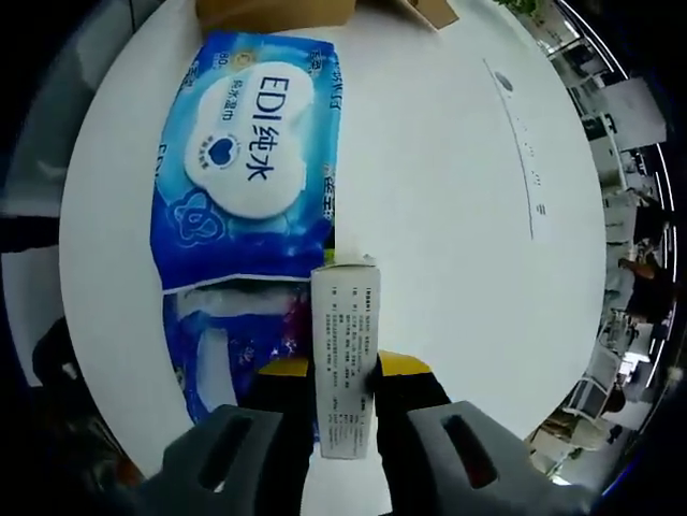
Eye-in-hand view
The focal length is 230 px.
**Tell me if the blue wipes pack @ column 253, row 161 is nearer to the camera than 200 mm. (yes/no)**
yes

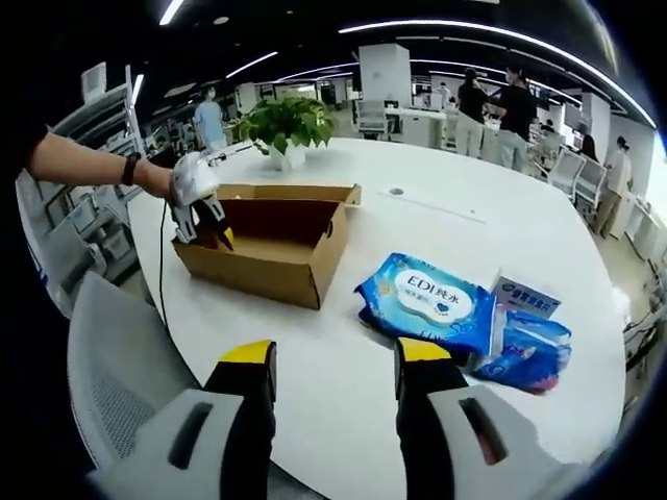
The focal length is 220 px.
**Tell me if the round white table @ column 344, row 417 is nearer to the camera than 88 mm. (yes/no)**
no

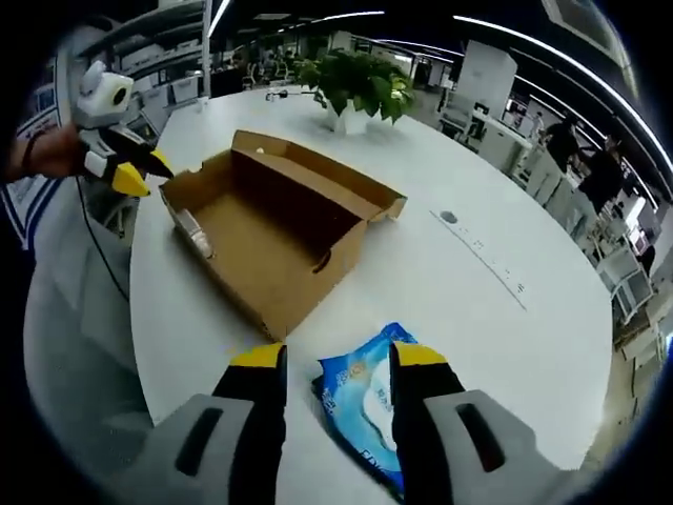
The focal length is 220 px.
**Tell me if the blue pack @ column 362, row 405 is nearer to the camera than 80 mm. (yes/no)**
no

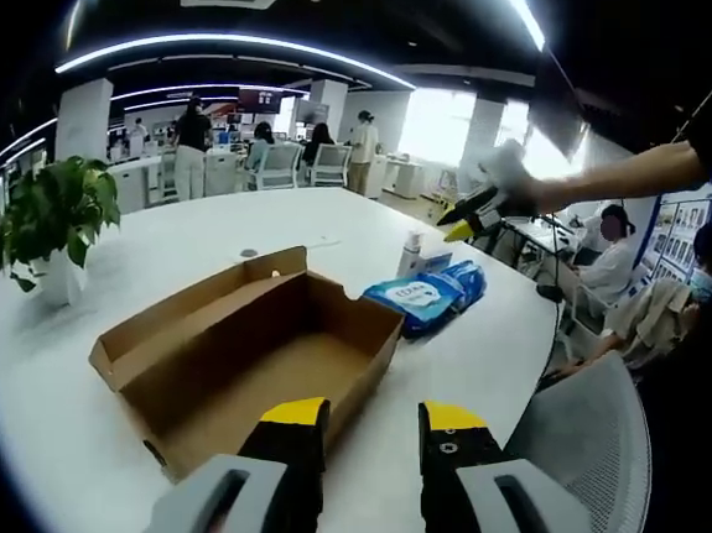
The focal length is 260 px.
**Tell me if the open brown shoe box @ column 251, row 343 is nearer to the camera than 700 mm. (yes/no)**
yes

